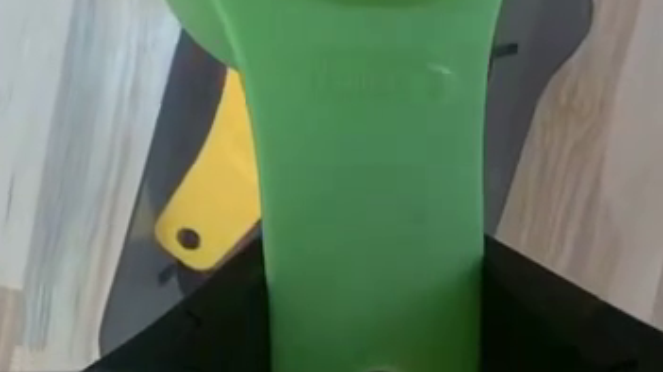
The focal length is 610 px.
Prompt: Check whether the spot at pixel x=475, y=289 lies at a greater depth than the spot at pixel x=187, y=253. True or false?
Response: False

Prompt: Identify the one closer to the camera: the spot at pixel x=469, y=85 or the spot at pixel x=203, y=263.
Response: spot at pixel x=469, y=85

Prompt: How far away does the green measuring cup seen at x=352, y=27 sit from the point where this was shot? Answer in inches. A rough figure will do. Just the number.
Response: 4

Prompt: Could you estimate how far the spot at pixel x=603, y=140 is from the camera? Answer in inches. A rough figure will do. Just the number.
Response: 12

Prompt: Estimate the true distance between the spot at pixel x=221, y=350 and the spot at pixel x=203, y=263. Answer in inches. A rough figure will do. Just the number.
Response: 7

